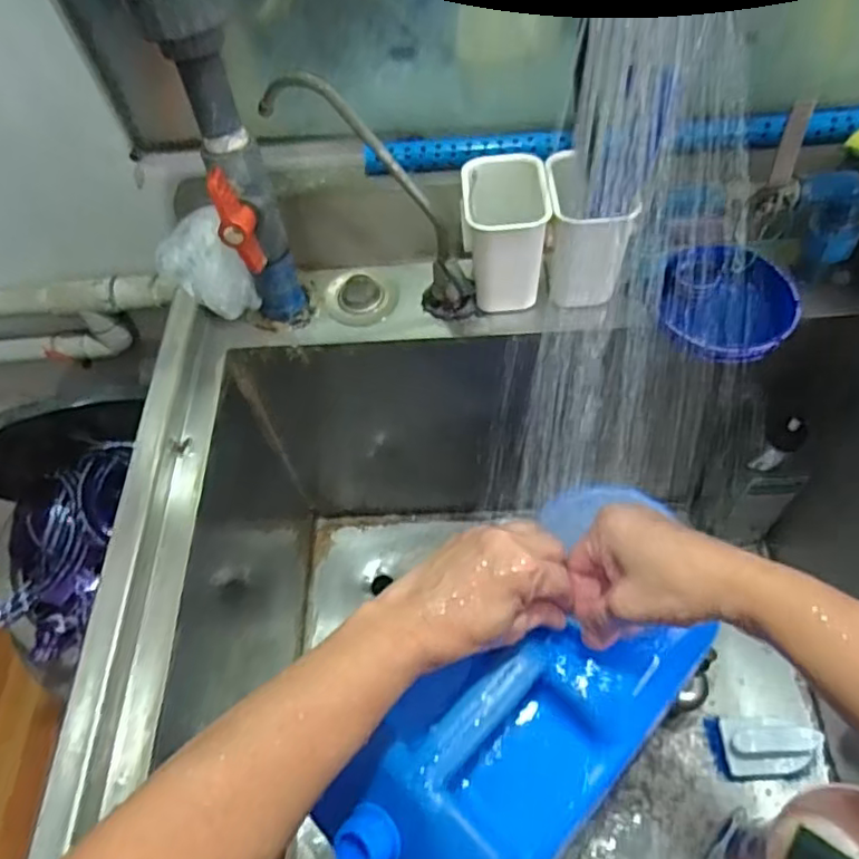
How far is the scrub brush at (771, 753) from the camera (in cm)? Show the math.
Edges: (708, 745), (822, 748)
Real size across the view ~ 12.4 cm
Size in the image = sqrt((822 - 708)**2 + (748 - 745)**2) = 114 px
Focal length ~ 680 px
Distance from the camera = focal length * real size / size in the image = 680 * 12.4 / 114 = 74.0 cm
